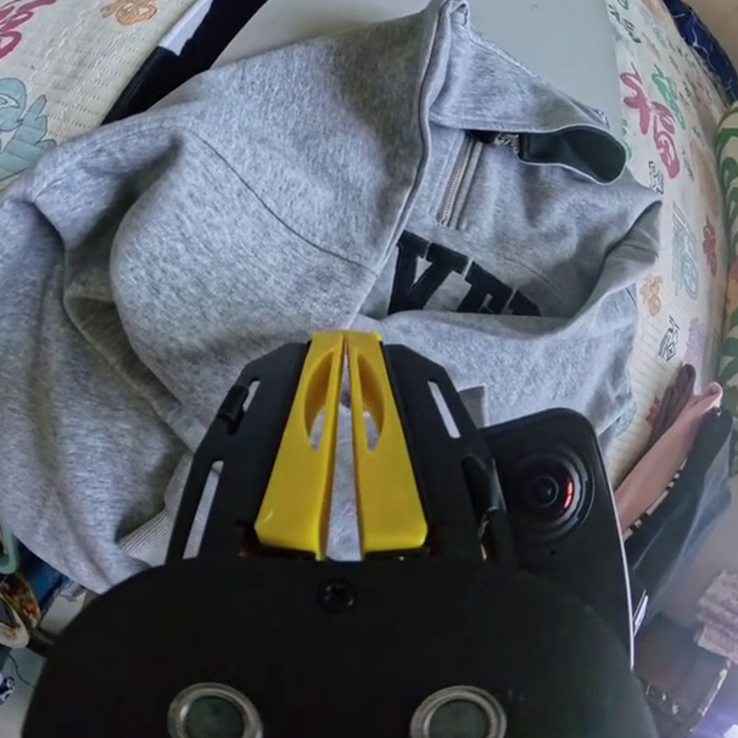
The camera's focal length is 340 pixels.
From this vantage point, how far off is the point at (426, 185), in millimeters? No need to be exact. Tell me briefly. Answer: Somewhere near 287 millimetres.
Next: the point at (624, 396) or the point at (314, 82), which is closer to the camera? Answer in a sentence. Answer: I'd say the point at (314, 82).
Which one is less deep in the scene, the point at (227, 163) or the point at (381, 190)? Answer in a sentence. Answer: The point at (227, 163) is nearer the lens.
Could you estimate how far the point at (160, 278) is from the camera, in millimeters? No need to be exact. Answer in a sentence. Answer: Its depth is about 171 millimetres.
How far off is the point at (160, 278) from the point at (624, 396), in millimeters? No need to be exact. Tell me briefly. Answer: Looks like 554 millimetres.
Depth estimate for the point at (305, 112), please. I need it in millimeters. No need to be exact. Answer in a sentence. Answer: It's about 241 millimetres away.
